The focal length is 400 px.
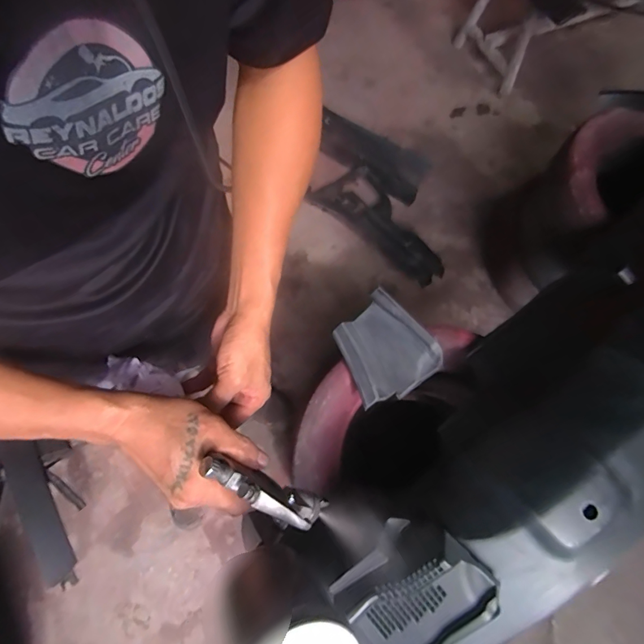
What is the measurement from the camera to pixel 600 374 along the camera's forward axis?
0.63 m

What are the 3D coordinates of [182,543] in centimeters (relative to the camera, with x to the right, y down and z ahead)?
(-37.3, 59.3, 107.2)

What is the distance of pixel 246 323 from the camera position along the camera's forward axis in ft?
1.32

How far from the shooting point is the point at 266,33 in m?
0.27

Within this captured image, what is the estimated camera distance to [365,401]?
725mm

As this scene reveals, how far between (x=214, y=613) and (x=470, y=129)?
1902mm

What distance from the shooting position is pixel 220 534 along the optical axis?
1.09m

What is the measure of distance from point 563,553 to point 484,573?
0.11 m

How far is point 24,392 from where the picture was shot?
294 millimetres

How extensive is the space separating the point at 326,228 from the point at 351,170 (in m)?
0.31

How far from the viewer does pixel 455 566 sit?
51.3 cm

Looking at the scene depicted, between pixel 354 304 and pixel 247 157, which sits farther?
pixel 354 304

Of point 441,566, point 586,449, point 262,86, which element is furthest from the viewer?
point 586,449

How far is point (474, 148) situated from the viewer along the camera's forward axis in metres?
1.60

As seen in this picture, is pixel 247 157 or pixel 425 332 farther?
pixel 425 332

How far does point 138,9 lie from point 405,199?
1419 millimetres

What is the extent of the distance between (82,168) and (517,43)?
194.2cm

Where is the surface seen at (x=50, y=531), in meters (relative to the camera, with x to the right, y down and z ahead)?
(-0.618, 0.478, 0.911)

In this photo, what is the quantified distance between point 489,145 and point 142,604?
192.6 cm

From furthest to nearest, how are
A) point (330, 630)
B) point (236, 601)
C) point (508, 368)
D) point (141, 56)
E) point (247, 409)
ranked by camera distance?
point (508, 368) > point (247, 409) > point (236, 601) > point (330, 630) > point (141, 56)

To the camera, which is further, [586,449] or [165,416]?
[586,449]

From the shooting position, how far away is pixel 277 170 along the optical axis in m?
0.38

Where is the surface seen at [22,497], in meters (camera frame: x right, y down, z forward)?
(-0.673, 0.395, 0.900)
